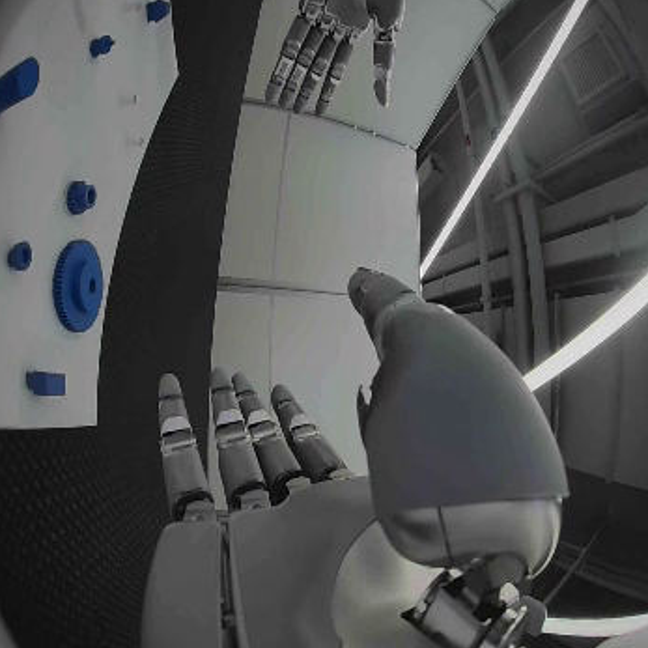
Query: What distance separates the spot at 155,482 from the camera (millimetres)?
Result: 345
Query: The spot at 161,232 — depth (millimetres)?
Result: 369
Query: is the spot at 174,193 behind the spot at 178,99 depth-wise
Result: yes
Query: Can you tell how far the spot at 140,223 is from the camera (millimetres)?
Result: 294
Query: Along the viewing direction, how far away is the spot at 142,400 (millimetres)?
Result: 325
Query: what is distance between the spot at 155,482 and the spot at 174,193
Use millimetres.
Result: 399
